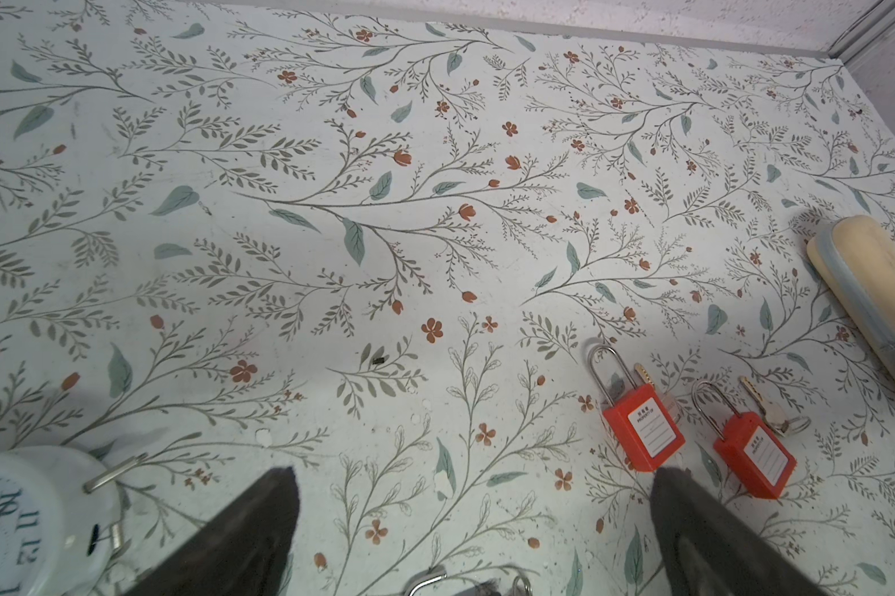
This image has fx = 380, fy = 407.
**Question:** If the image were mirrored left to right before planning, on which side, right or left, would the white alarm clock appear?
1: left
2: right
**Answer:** 2

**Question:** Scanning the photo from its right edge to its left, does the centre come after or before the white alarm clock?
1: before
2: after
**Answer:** 1

